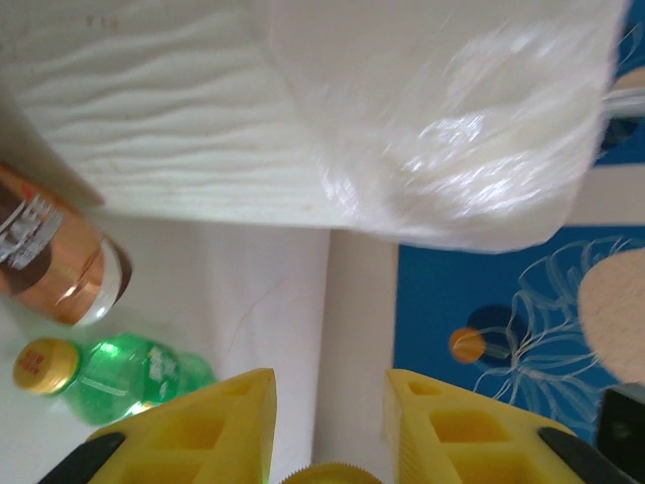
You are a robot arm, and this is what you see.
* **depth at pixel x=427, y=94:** 11.9 cm
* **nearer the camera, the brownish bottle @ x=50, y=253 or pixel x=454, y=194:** pixel x=454, y=194
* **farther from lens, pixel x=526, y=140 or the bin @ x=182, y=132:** the bin @ x=182, y=132
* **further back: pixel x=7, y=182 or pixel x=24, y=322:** pixel x=24, y=322
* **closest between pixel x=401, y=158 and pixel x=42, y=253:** pixel x=401, y=158
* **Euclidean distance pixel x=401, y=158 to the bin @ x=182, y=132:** 9.8 cm
